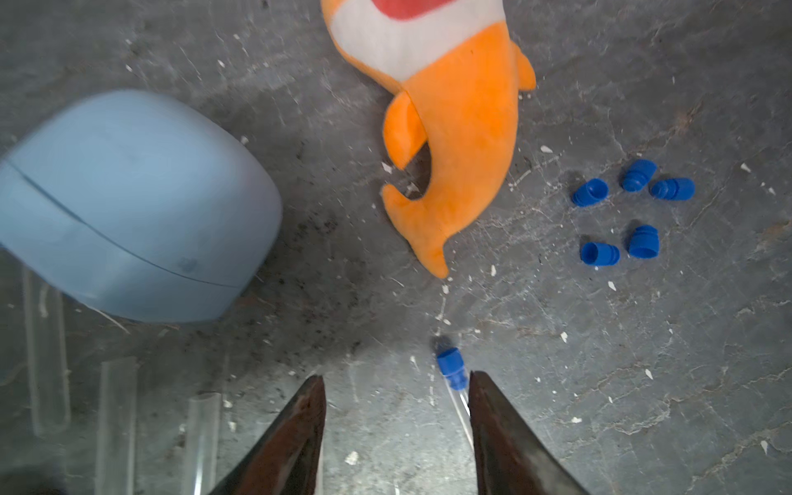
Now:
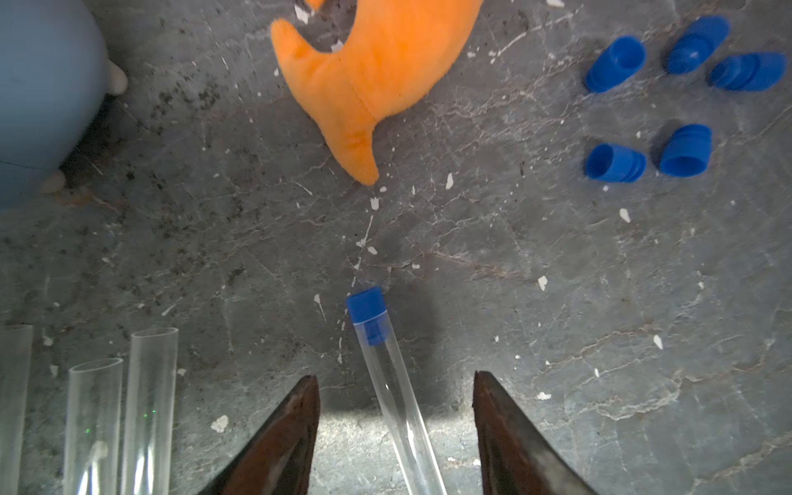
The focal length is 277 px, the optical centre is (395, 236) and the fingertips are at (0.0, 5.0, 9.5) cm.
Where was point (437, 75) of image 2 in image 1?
[483, 209]
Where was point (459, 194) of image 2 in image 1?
[501, 279]
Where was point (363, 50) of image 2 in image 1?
[441, 202]
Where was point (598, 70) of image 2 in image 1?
[580, 194]
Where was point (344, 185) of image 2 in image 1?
[424, 278]
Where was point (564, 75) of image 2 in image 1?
[558, 195]
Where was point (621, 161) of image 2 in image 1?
[604, 252]
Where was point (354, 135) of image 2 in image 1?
[435, 249]
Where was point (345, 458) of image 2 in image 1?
[442, 478]
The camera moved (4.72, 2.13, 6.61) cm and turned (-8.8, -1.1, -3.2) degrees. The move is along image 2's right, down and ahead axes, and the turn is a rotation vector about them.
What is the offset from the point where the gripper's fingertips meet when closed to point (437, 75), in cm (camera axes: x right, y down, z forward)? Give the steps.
Match in image 1: (483, 209)
Lens distortion: small
With the camera's turn undone = (483, 209) rotated by (8.8, 1.1, 3.2) degrees = (494, 170)
Shift in y = 170 - 75 = 95 px
Pixels from centre = 170 - 236 = -66 px
Depth = (focal length * move down - pixels from centre * move ahead) / shift = (277 * 2.13 - (-66) * 6.61) / 95 = (590.01 - (-436.26)) / 95 = 1026.27 / 95 = 10.8 cm
Right of the camera: about 1.6 cm
Down from the camera: about -5.9 cm
Offset = (right, down, depth) - fingertips = (1.6, -5.9, 10.8) - (0.0, 5.0, 9.5) = (1.6, -10.9, 1.3) cm
Between the fingers? no
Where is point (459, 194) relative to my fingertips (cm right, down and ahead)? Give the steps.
Match in image 1: (501, 279)
Lens distortion: small, but non-square pixels can throw off triangulation
Depth: about 13.2 cm
Right of the camera = (x - centre x) * depth / focal length = (459 - 395) * 13.2 / 277 = 3.0 cm
Down from the camera = (y - centre y) * depth / focal length = (194 - 236) * 13.2 / 277 = -2.0 cm
Offset = (right, down, depth) - fingertips = (3.0, -2.0, 13.2) - (0.0, 5.0, 9.5) = (3.0, -7.0, 3.7) cm
Between the fingers? no
